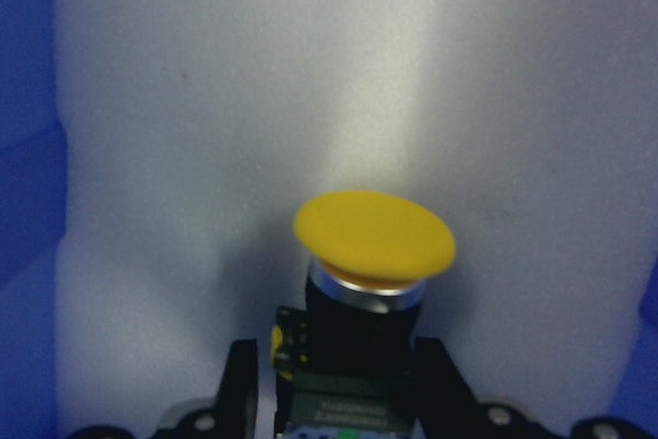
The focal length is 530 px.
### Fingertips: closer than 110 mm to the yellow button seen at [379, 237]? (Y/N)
Y

